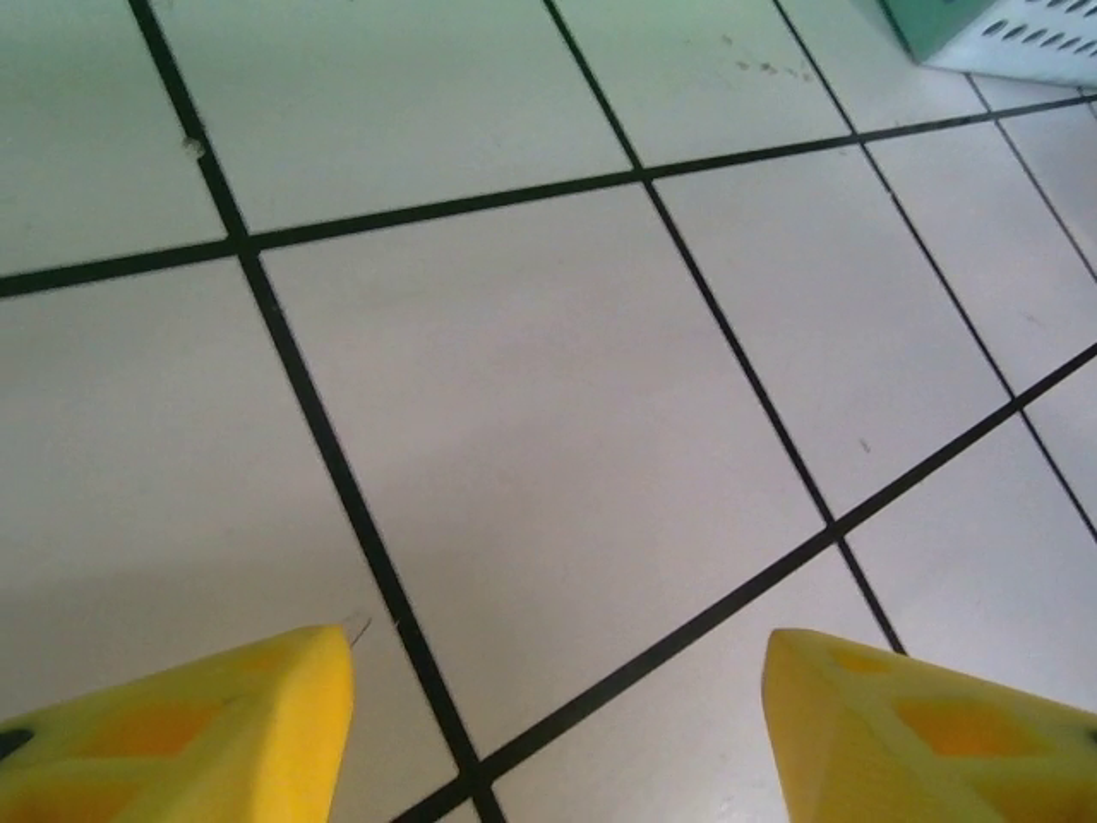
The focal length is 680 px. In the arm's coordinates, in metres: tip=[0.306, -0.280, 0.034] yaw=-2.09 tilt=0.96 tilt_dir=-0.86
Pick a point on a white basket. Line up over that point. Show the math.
White basket: at (1007, 38)
Spot straight below the gripper: (488, 671)
Gap right in the image: about 0.188 m
Gap up in the image: about 0.228 m
Image right, in the arm's axes = (cos(yaw), sin(yaw)) = (cos(-2.09), sin(-2.09)) = (-0.496, -0.868)
Image up, in the arm's axes = (-sin(yaw), cos(yaw)) = (0.868, -0.496)
Move = gap right * image right + gap up * image up = 0.188 * (-0.496, -0.868) + 0.228 * (0.868, -0.496) = (0.105, -0.276) m
New position = tip + move = (0.306, -0.280) + (0.105, -0.276) = (0.411, -0.556) m
Distance to move = sqrt(0.105^2 + (-0.276)^2) = 0.295 m
Lined up before the move (within 0.02 m)? 0.295 >= 0.02, so no
